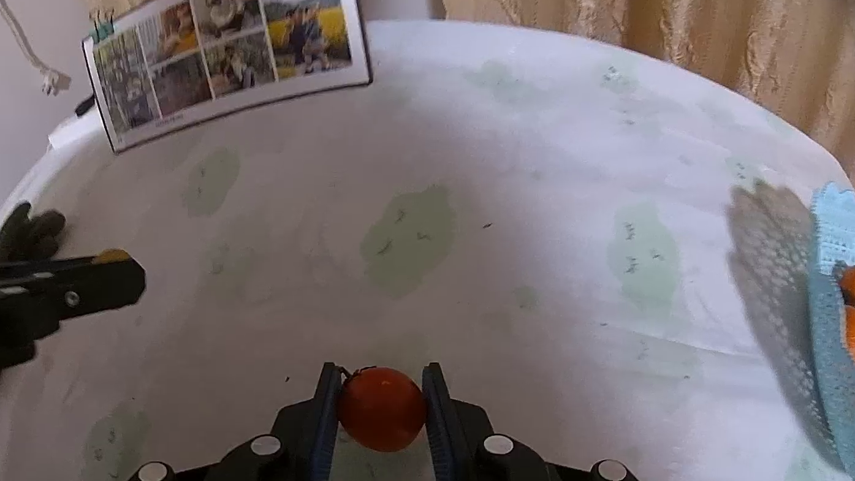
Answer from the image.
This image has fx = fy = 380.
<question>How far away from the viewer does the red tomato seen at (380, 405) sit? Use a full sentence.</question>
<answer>From where the picture was taken, the red tomato seen at (380, 405) is about 4.1 inches away.</answer>
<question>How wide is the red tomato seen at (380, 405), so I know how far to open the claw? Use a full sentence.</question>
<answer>In reality, the red tomato seen at (380, 405) is 1.0 inches wide.</answer>
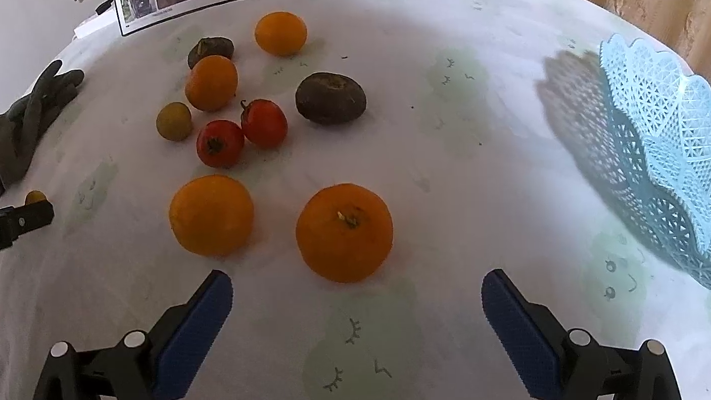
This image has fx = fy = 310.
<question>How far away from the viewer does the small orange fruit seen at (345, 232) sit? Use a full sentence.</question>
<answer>From where the picture was taken, the small orange fruit seen at (345, 232) is about 4.3 inches away.</answer>
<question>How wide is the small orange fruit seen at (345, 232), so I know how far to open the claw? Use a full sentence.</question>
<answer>In reality, the small orange fruit seen at (345, 232) is 1.4 inches wide.</answer>
